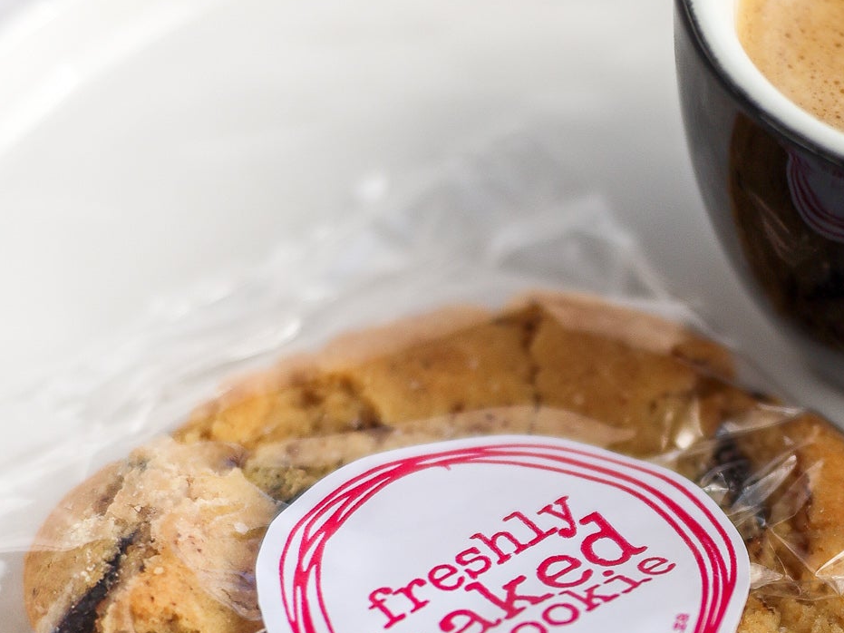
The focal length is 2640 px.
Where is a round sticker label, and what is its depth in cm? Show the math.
Location: (501, 599)
Opposite edges: (258, 599), (745, 599)
Size in pixels = 745 - 258 = 487 px
Real size ≈ 5.2 cm
Distance from the camera = focal length · real size / size in pixels = 2640 · 5.2 / 487 = 28.2 cm
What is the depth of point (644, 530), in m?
0.291
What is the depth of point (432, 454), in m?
0.299
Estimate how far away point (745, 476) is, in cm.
30.5
